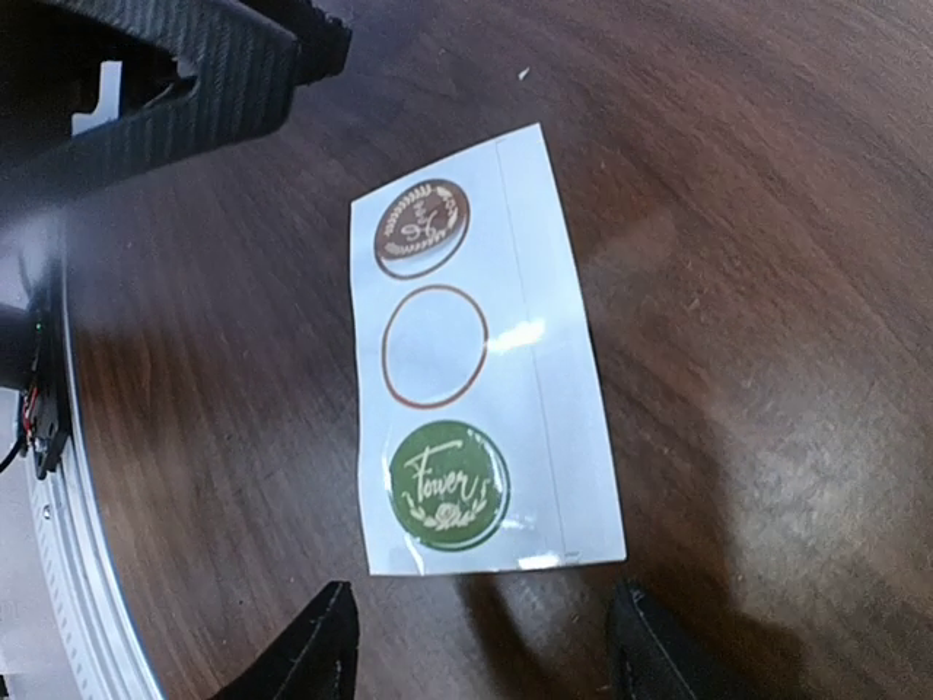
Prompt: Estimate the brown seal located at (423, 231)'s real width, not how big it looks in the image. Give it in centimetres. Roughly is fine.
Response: ~3 centimetres.

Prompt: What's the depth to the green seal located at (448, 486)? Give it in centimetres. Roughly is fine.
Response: ~12 centimetres.

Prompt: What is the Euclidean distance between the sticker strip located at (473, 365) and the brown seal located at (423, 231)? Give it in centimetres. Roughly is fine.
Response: ~4 centimetres.

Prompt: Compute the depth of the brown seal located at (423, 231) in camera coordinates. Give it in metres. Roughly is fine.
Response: ~0.14 metres.

